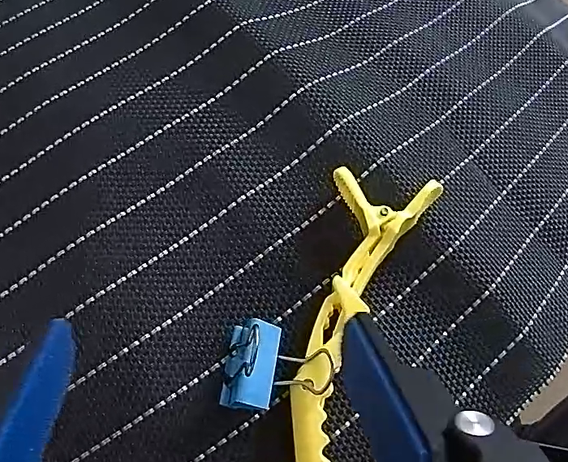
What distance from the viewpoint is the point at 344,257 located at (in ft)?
0.547

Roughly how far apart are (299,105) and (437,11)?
10.0cm

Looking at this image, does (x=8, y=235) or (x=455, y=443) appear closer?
(x=455, y=443)

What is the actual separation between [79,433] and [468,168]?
16.8 cm

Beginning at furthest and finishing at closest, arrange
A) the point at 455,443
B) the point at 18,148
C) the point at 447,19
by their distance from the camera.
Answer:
the point at 447,19 > the point at 18,148 > the point at 455,443

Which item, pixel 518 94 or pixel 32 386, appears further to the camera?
pixel 518 94

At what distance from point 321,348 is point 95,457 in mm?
75

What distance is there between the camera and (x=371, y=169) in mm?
180

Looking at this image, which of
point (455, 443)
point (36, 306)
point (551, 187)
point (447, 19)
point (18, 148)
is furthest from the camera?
point (447, 19)

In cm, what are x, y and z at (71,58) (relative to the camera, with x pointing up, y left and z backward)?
(7.2, 8.7, -18.7)

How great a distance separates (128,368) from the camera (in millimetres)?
143

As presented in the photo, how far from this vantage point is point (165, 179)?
6.69 inches

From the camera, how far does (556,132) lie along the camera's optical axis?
205mm

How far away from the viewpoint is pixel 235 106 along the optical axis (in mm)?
184

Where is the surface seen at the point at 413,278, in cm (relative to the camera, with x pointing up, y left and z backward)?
(-1.6, -4.4, -16.7)

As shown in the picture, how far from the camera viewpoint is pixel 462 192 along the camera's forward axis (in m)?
0.182

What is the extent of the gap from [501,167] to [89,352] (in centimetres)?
16.9

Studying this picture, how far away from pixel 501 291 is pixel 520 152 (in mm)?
66

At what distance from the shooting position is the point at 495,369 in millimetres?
157

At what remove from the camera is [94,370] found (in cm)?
14.1

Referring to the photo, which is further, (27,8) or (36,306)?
(27,8)

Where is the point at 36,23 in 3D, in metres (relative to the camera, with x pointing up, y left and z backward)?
(0.094, 0.110, -0.192)

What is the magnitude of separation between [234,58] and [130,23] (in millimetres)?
50
